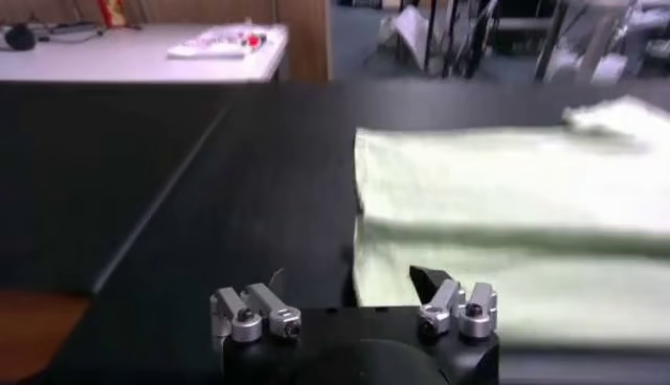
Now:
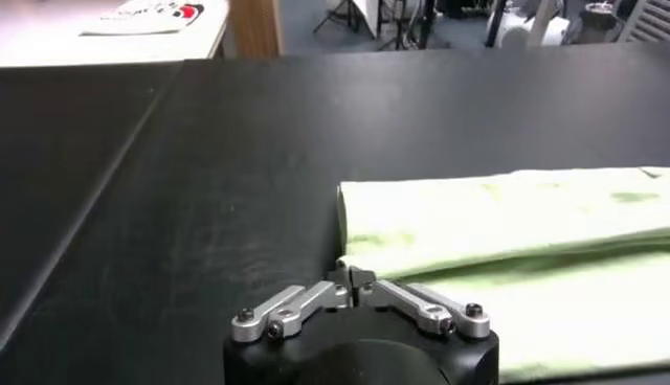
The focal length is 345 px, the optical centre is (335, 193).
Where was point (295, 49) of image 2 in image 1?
[344, 76]
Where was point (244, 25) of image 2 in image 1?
[299, 54]
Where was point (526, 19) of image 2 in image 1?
[576, 56]
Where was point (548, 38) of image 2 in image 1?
[599, 74]
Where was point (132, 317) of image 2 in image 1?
[199, 268]
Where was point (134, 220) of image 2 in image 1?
[203, 201]
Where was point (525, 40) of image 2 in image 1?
[574, 76]
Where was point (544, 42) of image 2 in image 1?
[595, 78]
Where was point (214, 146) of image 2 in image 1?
[268, 151]
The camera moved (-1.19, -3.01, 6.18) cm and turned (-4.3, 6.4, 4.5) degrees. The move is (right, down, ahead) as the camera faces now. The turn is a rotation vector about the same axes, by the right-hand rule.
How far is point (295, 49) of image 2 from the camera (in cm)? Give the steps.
Match in image 1: (344, 76)
Lens distortion: small
Corrected for the turn = (344, 76) rotated by (4.3, -6.4, -4.5) degrees = (295, 47)
Disparity in y = 47 - 49 = -2 px, too small to triangulate
Depth by eye ~ 285.5 cm
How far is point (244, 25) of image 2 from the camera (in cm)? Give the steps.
Match in image 1: (299, 54)
Lens distortion: small
Corrected for the turn = (299, 54) rotated by (4.3, -6.4, -4.5) degrees = (245, 25)
Disparity in x = 245 - 244 = 1 px, too small to triangulate
Depth by eye ~ 106.0 cm
